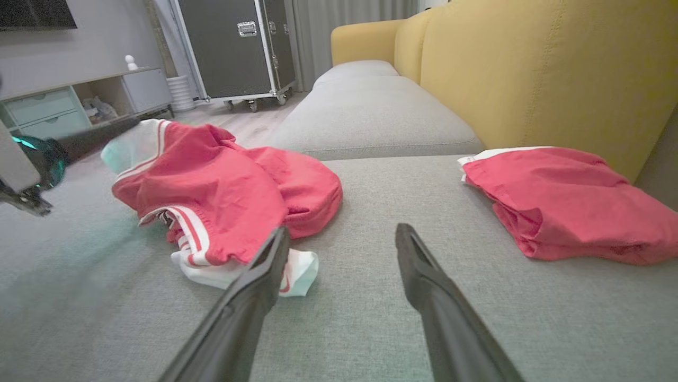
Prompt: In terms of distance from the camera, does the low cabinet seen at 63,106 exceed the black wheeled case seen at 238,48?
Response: No

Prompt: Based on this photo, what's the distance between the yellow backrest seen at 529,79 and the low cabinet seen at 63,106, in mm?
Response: Roughly 2528 millimeters in a straight line.

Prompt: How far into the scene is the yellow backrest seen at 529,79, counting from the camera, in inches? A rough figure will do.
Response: It's about 19 inches away.

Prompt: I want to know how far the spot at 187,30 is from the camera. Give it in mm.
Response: Roughly 2178 millimeters.

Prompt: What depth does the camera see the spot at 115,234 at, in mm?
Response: Approximately 285 millimeters.

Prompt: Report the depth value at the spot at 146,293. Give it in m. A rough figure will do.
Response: Estimated at 0.21 meters.

